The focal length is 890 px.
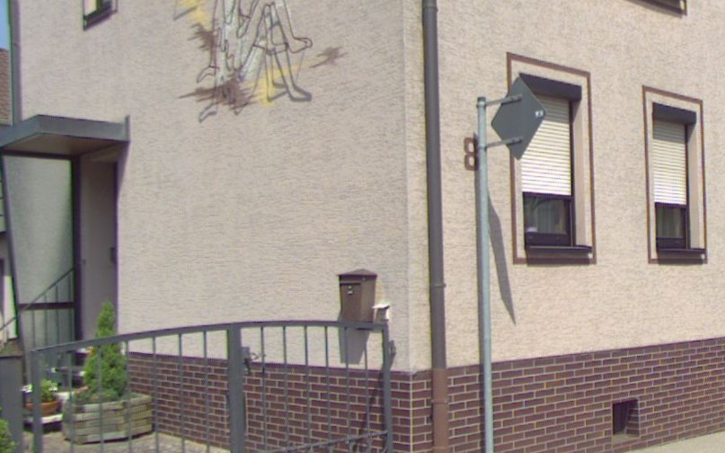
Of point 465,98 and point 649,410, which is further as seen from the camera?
point 649,410

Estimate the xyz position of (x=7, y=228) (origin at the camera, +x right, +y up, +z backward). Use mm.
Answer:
(-3831, -50, -10767)

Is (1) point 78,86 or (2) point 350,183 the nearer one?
(2) point 350,183

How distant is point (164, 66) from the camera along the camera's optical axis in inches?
373

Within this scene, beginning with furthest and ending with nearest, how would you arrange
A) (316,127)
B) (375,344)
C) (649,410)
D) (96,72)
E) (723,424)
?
(96,72) → (723,424) → (649,410) → (316,127) → (375,344)

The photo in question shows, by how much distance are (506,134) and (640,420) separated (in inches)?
119

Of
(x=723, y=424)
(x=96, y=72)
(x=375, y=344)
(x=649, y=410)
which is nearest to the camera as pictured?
(x=375, y=344)

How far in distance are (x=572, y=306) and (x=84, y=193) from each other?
20.6 ft

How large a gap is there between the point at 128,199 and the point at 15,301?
181 centimetres

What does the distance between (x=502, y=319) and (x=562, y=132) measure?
176cm

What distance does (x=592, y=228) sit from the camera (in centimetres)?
743

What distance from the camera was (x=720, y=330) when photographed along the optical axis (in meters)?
8.50

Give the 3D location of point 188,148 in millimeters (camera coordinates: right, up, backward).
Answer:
(-1617, 705, -9041)

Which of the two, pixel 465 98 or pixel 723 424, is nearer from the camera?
pixel 465 98

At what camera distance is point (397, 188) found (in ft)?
21.1

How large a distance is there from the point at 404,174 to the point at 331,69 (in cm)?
121

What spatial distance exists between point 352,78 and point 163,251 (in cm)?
342

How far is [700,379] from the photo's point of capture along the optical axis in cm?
826

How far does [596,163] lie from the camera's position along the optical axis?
7539mm

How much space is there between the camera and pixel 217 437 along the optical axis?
839 cm

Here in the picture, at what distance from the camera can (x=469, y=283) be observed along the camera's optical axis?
6.59 metres

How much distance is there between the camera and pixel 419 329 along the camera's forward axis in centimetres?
628

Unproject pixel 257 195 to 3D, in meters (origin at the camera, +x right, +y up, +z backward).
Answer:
(-0.87, 0.25, -7.99)
